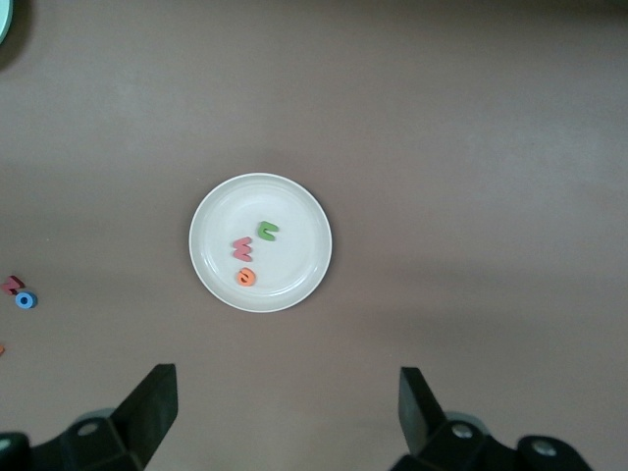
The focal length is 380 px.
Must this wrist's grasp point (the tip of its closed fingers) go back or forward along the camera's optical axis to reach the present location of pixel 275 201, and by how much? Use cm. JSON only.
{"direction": "forward", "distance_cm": 37.5}

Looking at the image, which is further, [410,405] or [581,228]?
[581,228]

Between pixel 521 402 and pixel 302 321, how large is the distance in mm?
377

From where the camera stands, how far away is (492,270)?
56.8 cm

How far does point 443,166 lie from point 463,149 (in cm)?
3.7

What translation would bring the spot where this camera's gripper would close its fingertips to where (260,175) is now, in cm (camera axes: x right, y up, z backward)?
(-6.5, 14.3, -35.1)

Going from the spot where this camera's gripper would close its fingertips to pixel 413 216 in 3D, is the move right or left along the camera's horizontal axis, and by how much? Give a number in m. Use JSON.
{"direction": "right", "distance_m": 0.152}

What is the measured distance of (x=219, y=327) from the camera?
1.893 feet

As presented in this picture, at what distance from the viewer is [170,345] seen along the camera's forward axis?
58.1cm

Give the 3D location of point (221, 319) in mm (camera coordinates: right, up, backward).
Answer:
(-144, -125, -575)

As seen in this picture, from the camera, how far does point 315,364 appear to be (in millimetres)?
589

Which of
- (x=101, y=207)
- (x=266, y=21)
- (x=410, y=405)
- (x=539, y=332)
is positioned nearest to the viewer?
(x=410, y=405)

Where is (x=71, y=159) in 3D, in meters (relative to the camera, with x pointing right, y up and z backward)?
(-0.347, 0.110, -0.532)

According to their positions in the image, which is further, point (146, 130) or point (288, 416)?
point (288, 416)

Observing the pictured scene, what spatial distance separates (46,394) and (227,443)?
293mm

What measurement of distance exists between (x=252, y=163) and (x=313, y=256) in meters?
0.16

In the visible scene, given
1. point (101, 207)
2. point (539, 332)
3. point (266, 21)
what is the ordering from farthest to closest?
point (539, 332), point (101, 207), point (266, 21)

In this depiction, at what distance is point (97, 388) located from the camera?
59.0 cm

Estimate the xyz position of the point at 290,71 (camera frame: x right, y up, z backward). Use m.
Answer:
(-0.035, 0.227, -0.517)

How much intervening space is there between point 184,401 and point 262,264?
10.19 inches

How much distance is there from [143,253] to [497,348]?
1.827 feet

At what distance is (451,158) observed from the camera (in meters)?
0.54

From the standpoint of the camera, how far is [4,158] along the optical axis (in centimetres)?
53.0

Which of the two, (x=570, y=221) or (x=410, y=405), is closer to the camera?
(x=410, y=405)

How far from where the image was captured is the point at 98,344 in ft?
1.90

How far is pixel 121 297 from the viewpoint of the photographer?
1.859ft

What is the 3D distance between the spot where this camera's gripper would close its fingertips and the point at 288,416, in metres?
0.49
